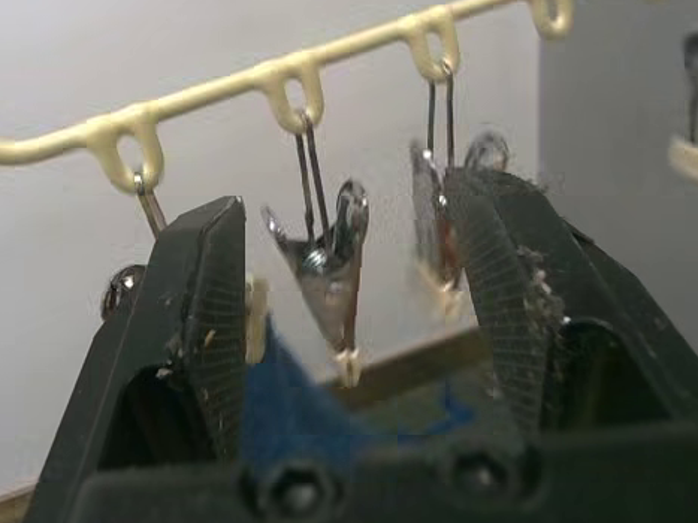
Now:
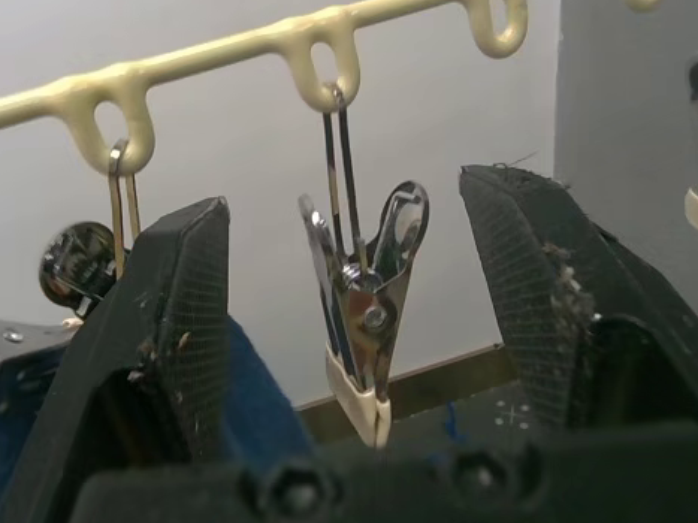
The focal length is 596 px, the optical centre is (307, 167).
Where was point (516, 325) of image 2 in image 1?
on the gripper
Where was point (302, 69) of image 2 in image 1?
moved
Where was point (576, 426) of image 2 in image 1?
on the gripper
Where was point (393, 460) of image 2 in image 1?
on the gripper
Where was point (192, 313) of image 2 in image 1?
on the gripper
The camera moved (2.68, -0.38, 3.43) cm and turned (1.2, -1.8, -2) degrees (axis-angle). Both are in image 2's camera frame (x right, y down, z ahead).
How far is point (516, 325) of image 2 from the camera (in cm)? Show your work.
Same point in image 1: it moves with the camera, so can't triangulate
Estimated depth ~ 8.4 cm
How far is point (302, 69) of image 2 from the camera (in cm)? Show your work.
Same point in image 1: it moved, so can't triangulate
Estimated depth ~ 14.4 cm
